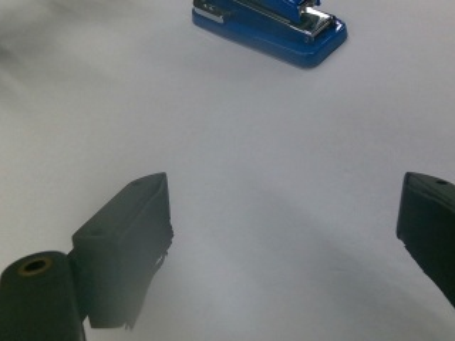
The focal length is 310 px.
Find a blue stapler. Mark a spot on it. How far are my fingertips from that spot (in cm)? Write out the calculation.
Where the fingertips would meet: pixel (279, 188), depth ≈ 11.2 cm
Blue stapler: pixel (279, 26), depth ≈ 21.7 cm
Ahead = object depth - fingertip depth = 21.7 - 11.2 = 10.5 cm
Right of the fingertips ≈ 0.8 cm
Down from the fingertips ≈ -10.8 cm
Straight-line distance = √(ahead² + right² + down²) = √(10.5² + 0.8² + (-10.8)²) = 15.1 cm
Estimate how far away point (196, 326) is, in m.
0.135
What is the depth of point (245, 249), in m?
0.150
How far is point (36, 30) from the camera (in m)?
0.313
